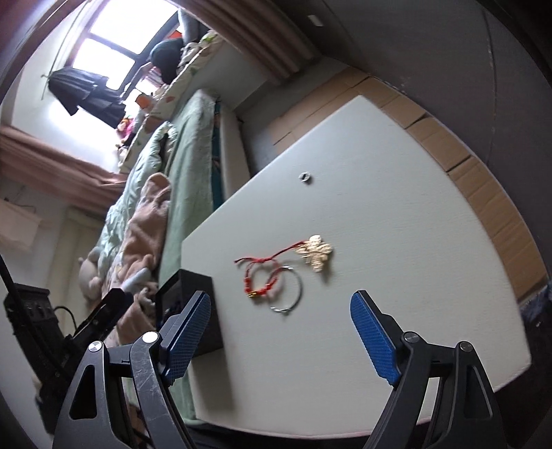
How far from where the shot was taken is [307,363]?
0.569 feet

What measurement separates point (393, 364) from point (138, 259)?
0.620 m

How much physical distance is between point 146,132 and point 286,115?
120.4 cm

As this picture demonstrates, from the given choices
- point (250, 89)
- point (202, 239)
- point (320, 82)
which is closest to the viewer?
point (202, 239)

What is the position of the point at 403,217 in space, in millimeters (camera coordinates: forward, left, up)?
(165, -112, 7)

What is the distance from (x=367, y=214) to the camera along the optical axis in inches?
7.55

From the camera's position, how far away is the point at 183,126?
94.2cm

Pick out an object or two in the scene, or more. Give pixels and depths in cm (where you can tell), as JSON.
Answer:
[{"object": "small ring", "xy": [304, 177]}, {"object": "black box", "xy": [191, 287]}, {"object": "red cord bracelet", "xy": [260, 281]}, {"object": "gold charm", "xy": [316, 256], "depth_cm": 21.3}, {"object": "thin silver bangle", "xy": [290, 294]}, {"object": "white table", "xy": [397, 242], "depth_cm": 16.3}]

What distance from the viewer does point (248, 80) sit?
1.380 metres

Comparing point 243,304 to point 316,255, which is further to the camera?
point 243,304

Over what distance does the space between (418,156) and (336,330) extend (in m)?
0.184

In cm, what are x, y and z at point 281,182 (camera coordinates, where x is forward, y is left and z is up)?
(29.1, -0.7, 5.7)

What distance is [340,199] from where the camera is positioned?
0.714 feet

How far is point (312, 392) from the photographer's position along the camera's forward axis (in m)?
0.156

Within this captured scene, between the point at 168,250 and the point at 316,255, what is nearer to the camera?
the point at 316,255

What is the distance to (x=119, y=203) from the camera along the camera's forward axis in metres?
1.075

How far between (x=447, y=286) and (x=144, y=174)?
3.203ft

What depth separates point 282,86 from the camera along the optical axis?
137.1 cm
